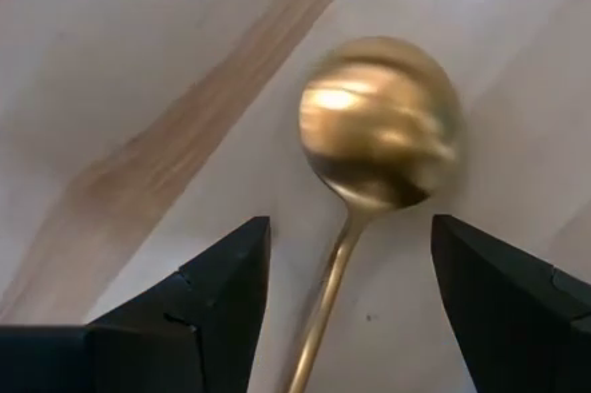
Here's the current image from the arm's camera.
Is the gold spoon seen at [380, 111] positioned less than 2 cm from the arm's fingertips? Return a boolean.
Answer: False
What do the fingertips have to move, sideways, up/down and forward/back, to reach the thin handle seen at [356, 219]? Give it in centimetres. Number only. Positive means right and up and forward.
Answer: [0.0, 0.4, 0.2]
